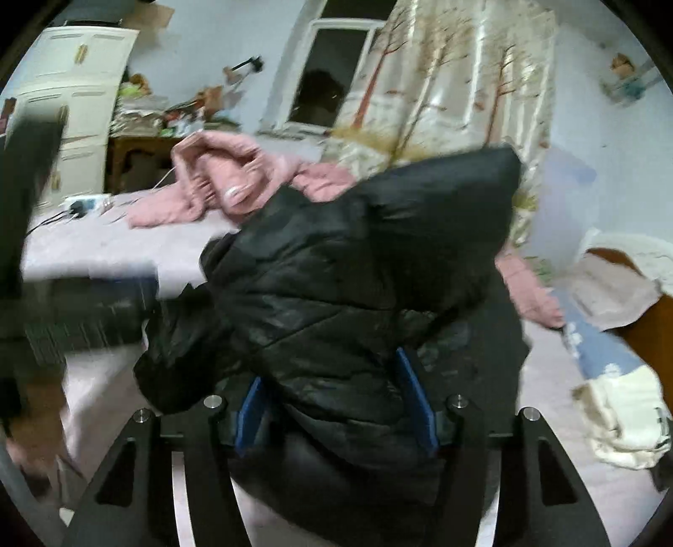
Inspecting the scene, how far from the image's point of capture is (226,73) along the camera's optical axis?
47.75 inches

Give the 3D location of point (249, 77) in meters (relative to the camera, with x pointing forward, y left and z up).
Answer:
(1.381, 0.640, 1.519)

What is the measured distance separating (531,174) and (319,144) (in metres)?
1.25

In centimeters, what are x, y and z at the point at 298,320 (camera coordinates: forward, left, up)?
(9.2, 1.4, -1.4)

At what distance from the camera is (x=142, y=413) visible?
0.191 ft

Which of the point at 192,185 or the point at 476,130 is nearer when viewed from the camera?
the point at 192,185

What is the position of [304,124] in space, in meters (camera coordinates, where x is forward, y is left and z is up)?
(1.505, 0.212, 1.070)

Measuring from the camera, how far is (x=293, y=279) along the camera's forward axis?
93mm

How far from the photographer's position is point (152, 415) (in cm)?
5.8

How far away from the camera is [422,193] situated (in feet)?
0.30

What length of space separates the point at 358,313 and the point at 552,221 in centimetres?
161.3

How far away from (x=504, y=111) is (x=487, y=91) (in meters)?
0.15

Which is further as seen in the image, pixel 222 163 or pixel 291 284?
pixel 222 163

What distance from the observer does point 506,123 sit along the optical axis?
937mm

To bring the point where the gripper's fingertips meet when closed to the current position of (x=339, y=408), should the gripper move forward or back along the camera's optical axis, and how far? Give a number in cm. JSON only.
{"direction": "back", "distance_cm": 4.2}

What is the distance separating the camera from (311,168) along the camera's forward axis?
0.98m

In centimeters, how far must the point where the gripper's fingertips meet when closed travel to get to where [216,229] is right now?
58.6

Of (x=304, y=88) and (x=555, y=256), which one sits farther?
(x=304, y=88)

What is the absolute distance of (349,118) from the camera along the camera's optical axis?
1182 millimetres

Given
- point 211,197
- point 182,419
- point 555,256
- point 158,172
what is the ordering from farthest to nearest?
point 158,172
point 555,256
point 211,197
point 182,419

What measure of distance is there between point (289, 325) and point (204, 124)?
1.80 m

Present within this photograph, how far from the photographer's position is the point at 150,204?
1.782ft

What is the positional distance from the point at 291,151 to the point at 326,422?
1.66 meters

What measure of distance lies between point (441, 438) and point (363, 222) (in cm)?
7.8

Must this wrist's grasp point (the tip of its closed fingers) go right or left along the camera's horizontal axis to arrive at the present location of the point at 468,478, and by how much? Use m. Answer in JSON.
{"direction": "right", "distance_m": 0.030}

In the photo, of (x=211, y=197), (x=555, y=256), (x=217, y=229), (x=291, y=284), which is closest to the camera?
(x=291, y=284)

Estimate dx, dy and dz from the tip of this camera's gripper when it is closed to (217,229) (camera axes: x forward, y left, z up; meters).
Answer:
(0.472, 0.302, 0.174)
